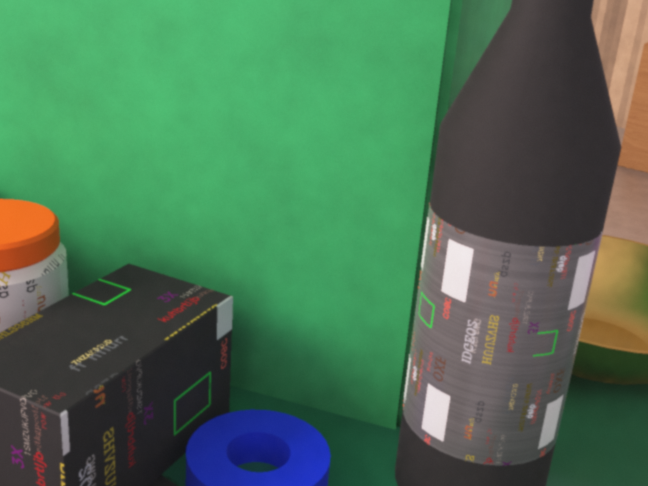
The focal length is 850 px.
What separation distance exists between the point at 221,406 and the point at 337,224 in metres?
0.121

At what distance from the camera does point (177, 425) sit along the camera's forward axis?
430 mm

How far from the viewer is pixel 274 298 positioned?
1.556 feet

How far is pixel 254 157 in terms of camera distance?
0.447 m

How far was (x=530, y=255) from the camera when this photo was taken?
35.0 cm

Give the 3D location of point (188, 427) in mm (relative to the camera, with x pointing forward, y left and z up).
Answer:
(440, 71, -96)

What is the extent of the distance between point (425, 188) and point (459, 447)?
0.125 m

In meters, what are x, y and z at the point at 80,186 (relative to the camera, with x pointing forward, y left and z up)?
(0.491, 0.142, 0.033)

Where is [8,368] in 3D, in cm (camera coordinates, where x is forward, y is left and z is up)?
(37.0, 13.9, -5.5)

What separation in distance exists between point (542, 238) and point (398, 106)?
10.5cm

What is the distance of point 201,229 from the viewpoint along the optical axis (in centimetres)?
47.4

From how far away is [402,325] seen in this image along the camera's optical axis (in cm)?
45.4

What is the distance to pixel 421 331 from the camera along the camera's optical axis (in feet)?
1.296

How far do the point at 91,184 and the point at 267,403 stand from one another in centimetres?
16.3

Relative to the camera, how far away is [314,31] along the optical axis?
412mm

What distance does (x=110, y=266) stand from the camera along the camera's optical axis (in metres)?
0.505
